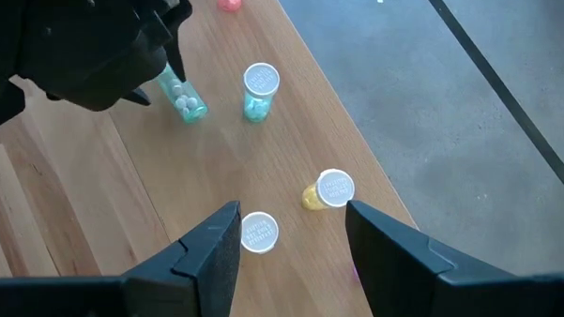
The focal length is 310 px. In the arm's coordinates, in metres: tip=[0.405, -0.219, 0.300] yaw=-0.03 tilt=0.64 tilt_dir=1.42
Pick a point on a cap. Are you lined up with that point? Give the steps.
Cap: pixel (258, 224)
Going straight down, the gripper lands at: (273, 227)
Error right in the picture ≈ -0.009 m
Error up in the picture ≈ 0.002 m
Picture right, in the arm's axes = (cos(yaw), sin(yaw)) = (cos(-0.03), sin(-0.03)) = (1.000, -0.030)
Picture up, in the arm's axes = (-sin(yaw), cos(yaw)) = (0.030, 1.000)
Move = error right × picture right + error up × picture up = -0.009 × (1.000, -0.030) + 0.002 × (0.030, 1.000) = (-0.009, 0.002) m
Target = tip + move = (0.405, -0.219) + (-0.009, 0.002) = (0.396, -0.217) m
Distance to move = √((-0.009)² + 0.002²) = 0.009 m
Lined up (within 0.02 m)? 0.009 < 0.02, so yes
